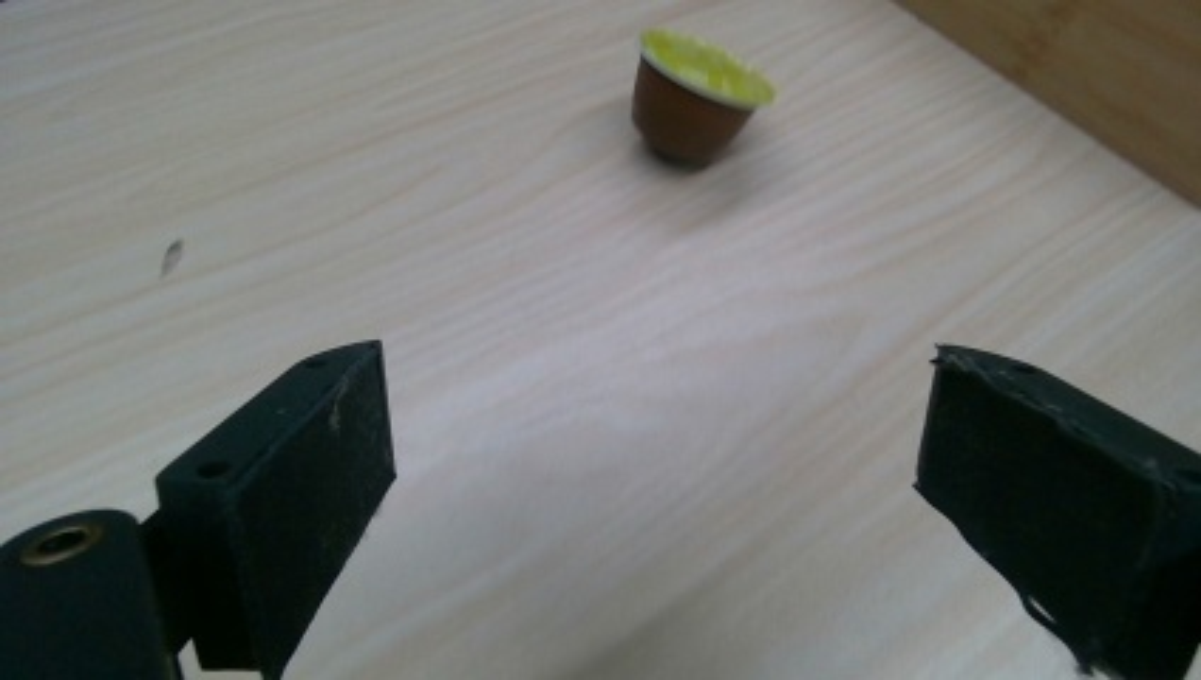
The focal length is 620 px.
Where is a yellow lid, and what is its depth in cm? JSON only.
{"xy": [695, 63], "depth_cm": 22.5}
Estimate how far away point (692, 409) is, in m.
0.182
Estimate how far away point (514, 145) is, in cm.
24.6
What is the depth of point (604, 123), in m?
0.253
